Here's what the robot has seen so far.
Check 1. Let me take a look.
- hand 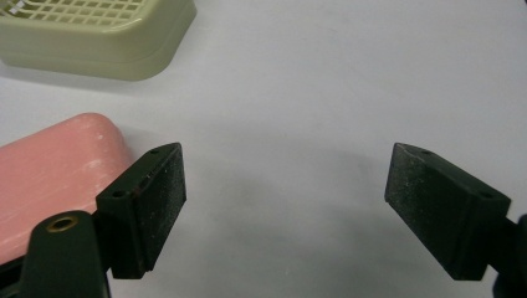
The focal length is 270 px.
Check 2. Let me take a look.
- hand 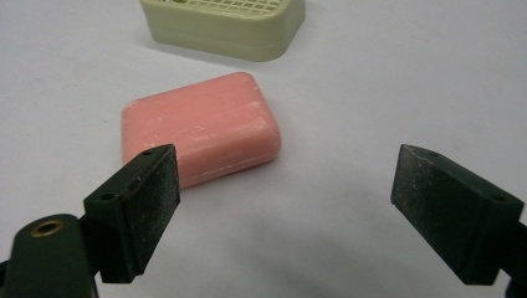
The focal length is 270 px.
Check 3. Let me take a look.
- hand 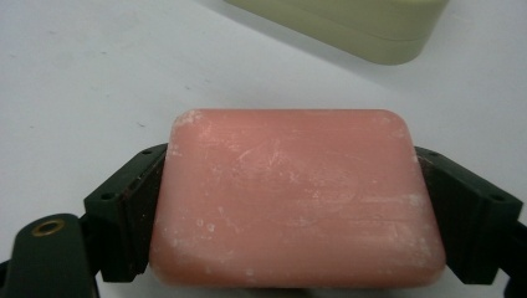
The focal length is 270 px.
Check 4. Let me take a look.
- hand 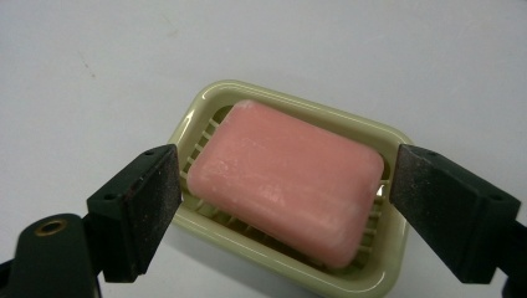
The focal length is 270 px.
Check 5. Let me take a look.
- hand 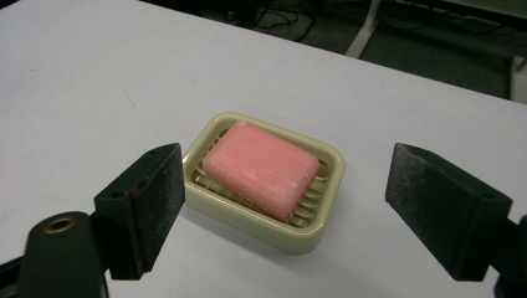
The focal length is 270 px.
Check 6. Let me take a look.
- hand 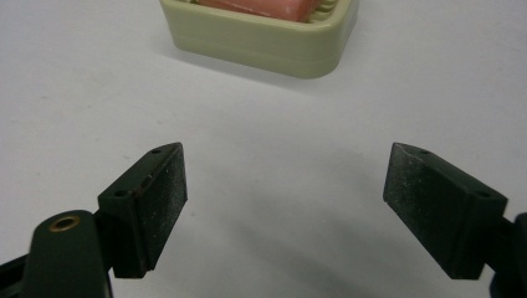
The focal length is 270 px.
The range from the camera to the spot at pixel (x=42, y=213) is 137 millimeters.
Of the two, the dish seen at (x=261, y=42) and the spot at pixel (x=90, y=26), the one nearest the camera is the dish seen at (x=261, y=42).
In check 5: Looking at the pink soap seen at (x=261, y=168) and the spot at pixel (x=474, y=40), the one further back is the spot at pixel (x=474, y=40).
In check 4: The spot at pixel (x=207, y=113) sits 155 millimeters from the camera.
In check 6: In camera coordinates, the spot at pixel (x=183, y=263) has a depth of 119 millimeters.
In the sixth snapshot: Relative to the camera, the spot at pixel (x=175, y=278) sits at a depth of 116 millimeters.
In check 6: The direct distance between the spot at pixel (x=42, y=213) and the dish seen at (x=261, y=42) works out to 149 millimeters.
